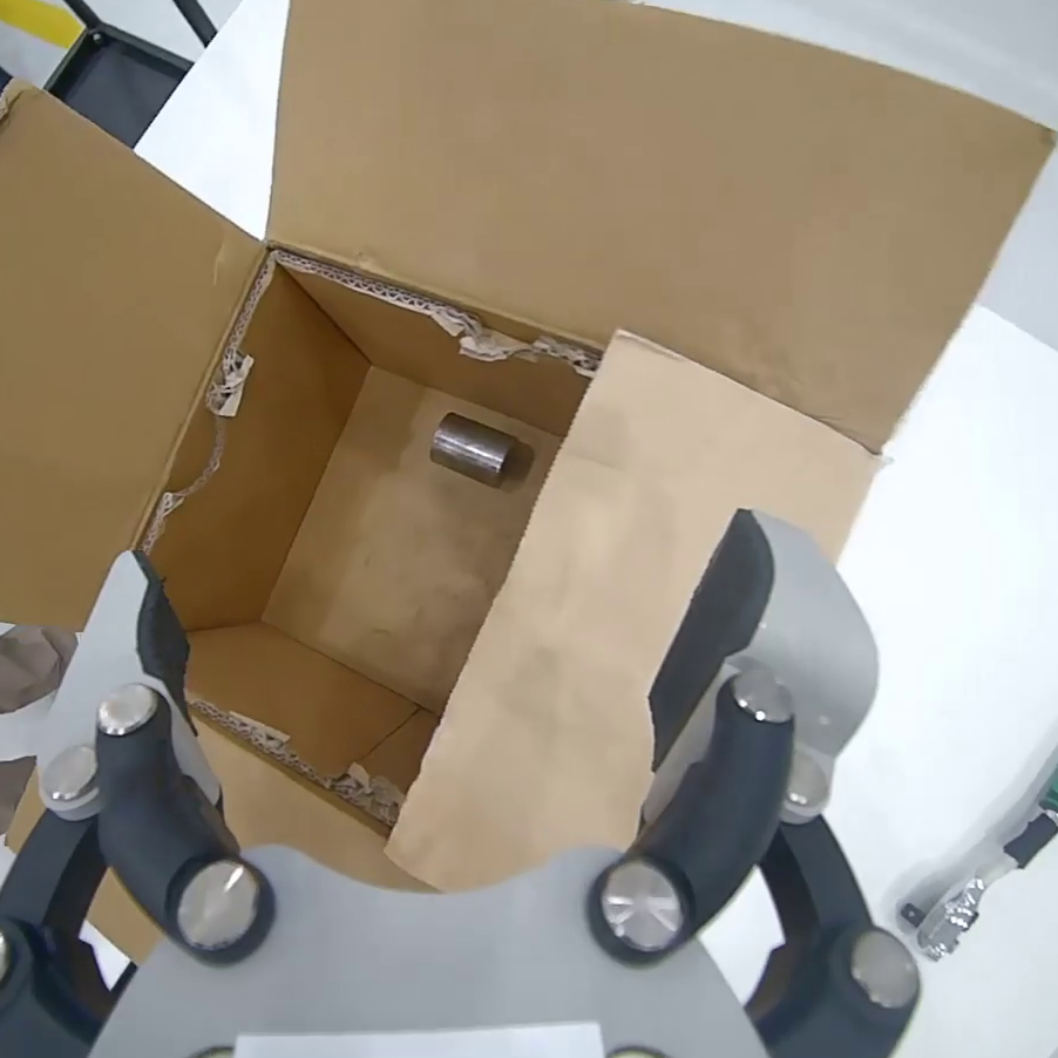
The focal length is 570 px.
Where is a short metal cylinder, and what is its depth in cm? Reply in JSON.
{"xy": [480, 454], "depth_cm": 38.2}
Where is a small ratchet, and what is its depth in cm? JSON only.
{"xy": [1025, 838], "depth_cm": 30.2}
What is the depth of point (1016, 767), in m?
0.324
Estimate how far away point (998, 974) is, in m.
0.311
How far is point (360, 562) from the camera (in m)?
0.425
